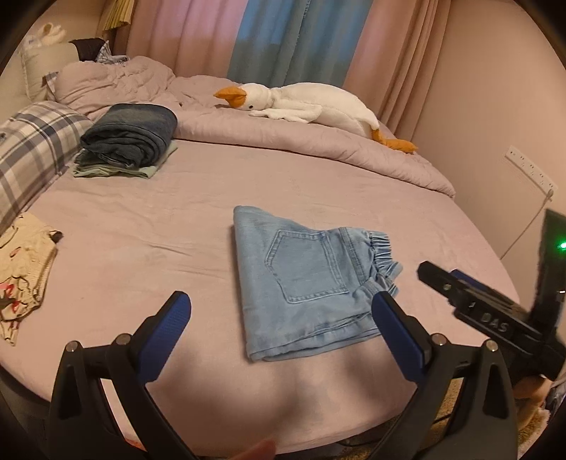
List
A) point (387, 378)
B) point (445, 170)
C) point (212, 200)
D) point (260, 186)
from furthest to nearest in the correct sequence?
1. point (445, 170)
2. point (260, 186)
3. point (212, 200)
4. point (387, 378)

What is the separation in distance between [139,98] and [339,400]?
0.983 meters

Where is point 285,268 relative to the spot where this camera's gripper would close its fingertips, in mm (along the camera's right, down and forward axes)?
(2, 8, 125)

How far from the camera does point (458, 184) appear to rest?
0.998 m

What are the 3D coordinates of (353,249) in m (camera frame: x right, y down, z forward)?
(0.091, 0.023, 0.277)

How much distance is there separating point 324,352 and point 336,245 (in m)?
0.141

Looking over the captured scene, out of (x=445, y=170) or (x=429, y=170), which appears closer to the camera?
(x=429, y=170)

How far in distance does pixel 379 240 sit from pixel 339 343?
146 millimetres

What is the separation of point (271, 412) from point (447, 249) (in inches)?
20.82

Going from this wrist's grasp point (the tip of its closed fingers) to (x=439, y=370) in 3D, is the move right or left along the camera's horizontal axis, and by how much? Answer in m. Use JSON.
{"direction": "right", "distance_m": 0.054}

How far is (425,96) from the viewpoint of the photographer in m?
1.114

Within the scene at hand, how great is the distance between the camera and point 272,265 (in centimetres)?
25.2

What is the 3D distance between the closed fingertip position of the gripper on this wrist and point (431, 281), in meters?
0.116

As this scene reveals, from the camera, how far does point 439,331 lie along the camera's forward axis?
254mm

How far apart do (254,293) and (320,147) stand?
0.522m

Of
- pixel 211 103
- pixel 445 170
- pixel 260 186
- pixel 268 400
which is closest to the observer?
pixel 268 400

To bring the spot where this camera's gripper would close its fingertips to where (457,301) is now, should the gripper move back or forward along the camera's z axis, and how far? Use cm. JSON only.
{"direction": "back", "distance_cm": 3.1}

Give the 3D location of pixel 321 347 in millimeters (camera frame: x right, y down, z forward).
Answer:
(40, 125, 209)

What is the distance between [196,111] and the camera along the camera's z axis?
52.0cm

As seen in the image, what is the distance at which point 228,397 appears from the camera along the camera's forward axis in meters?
0.154

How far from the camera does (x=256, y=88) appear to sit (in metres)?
0.697

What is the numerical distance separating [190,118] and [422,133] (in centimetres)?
155.9

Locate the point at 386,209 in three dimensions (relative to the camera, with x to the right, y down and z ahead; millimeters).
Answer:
(252, -55, 496)

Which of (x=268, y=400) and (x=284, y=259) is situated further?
(x=284, y=259)

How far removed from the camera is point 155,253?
9.95 inches

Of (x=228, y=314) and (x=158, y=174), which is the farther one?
(x=158, y=174)

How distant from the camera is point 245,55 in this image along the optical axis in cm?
94.2
